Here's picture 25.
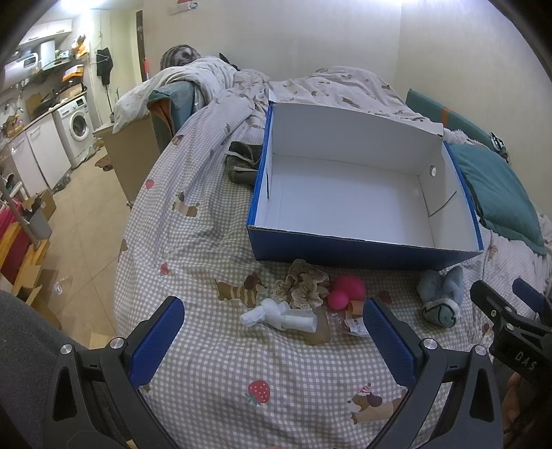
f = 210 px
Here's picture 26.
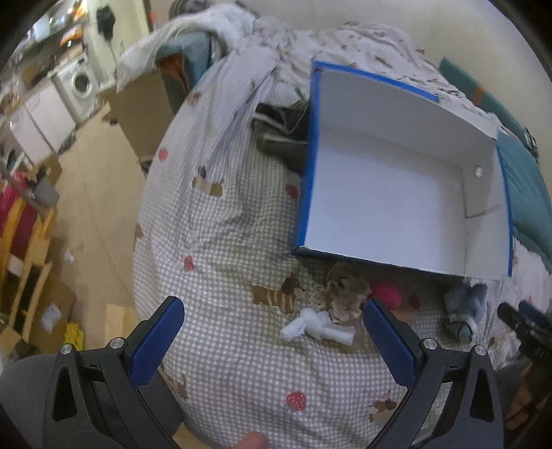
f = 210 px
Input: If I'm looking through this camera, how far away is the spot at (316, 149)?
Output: 7.4 in
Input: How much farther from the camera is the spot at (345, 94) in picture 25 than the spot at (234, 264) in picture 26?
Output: 28.0 in
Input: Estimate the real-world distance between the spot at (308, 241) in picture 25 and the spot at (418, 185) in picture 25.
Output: 13.1 in
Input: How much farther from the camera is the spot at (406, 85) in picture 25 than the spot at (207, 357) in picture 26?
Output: 38.3 in
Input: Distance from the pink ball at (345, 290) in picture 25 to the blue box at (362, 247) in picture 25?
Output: 2.6 in
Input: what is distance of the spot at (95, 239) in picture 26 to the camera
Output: 33.5 in
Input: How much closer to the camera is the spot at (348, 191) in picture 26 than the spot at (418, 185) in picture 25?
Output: 2.8 in
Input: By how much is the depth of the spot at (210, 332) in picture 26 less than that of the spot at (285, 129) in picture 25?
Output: 4.7 in
